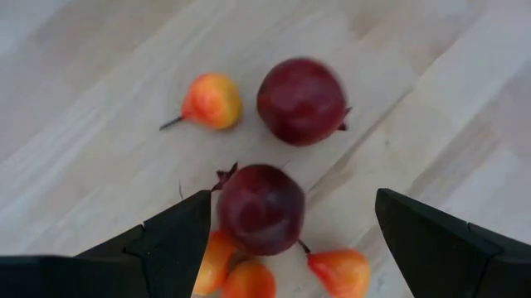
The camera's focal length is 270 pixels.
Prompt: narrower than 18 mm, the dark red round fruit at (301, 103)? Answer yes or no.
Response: No

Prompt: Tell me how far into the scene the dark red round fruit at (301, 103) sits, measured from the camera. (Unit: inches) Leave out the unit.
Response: 5.1

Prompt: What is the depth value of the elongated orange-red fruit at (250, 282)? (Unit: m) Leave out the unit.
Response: 0.143

